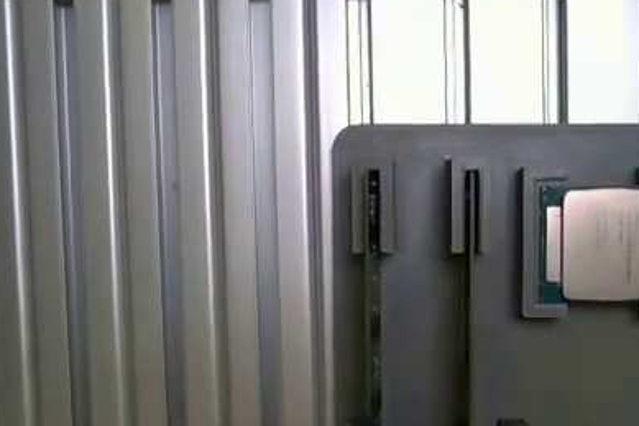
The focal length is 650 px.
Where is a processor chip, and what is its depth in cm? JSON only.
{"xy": [613, 260], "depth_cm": 24.3}
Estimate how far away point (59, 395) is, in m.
0.269
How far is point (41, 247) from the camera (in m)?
0.267
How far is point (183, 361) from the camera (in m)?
0.269
